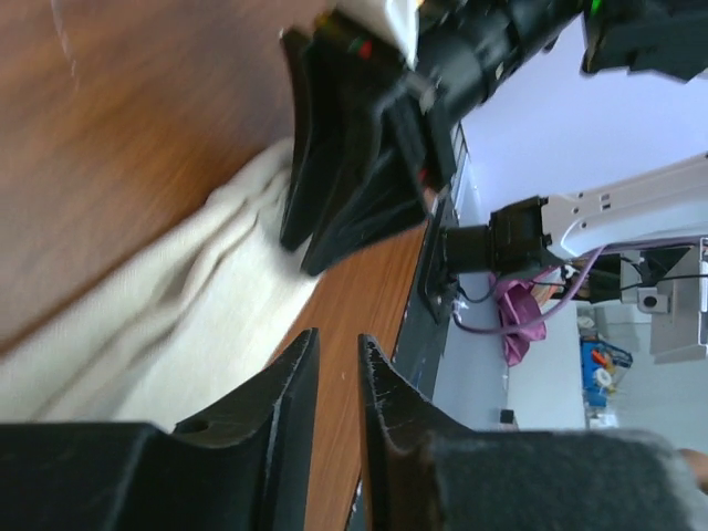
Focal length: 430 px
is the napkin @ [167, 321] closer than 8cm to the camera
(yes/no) No.
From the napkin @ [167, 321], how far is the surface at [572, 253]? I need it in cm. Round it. 43cm.
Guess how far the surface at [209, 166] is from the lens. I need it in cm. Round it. 23cm.
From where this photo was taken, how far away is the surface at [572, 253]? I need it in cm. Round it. 47cm.
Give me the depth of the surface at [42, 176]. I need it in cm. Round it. 15cm.
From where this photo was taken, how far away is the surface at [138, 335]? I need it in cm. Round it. 17cm.
